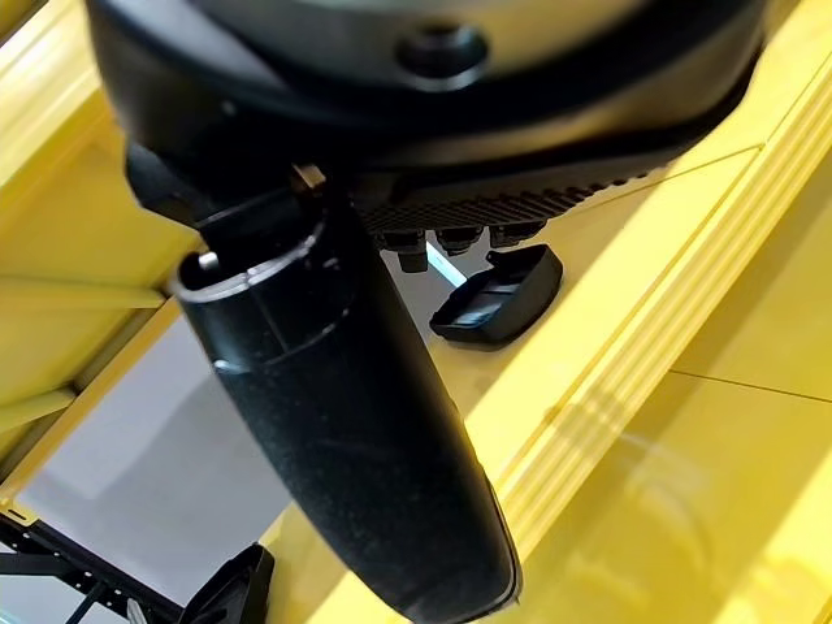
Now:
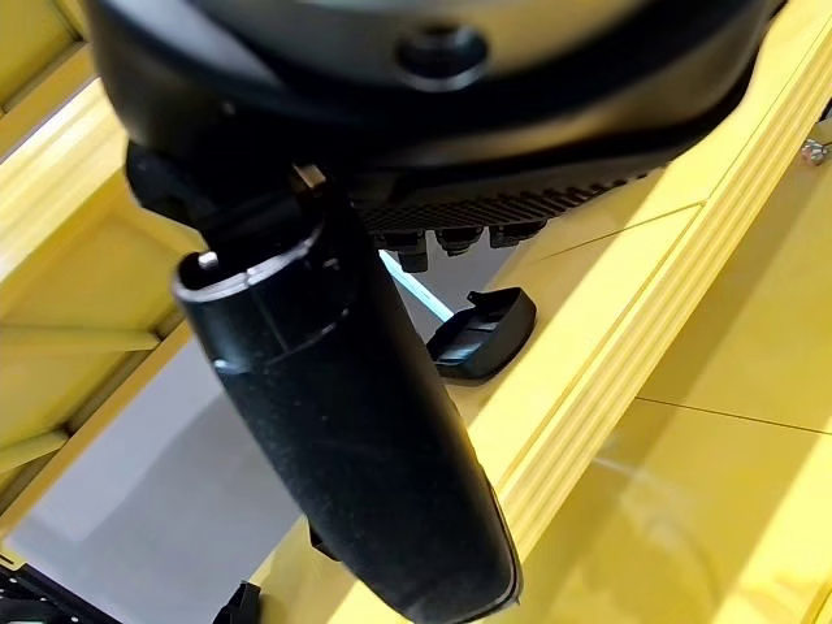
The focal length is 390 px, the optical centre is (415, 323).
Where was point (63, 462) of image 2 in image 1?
[71, 421]
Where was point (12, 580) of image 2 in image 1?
[25, 535]
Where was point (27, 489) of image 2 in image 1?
[36, 446]
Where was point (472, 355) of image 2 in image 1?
[490, 318]
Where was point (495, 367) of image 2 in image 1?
[516, 330]
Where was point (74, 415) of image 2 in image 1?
[81, 373]
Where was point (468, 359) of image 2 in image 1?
[486, 322]
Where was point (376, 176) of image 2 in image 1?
on the gripper
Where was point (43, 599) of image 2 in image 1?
[56, 554]
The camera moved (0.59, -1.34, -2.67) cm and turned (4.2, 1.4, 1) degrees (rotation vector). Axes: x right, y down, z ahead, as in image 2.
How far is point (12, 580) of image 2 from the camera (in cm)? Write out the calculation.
Same point in image 1: (25, 535)
Lens distortion: too large to triangulate
Depth ≈ 50.5 cm
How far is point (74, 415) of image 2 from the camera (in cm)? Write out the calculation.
Same point in image 1: (81, 373)
Lens distortion: small
With the camera's turn undone = (81, 373) rotated by (-4.2, -1.4, -1) degrees = (61, 410)
Shift in x = 61 - 74 = -13 px
Pixels from centre = 61 - 415 = -354 px
Depth = (focal length × move right - pixels from centre × move ahead) / shift = (390 × 0.59 - (-354) × (-2.67)) / (-13) = (230.1 - 945.18) / (-13) = -715.08 / (-13) = 55.0 cm
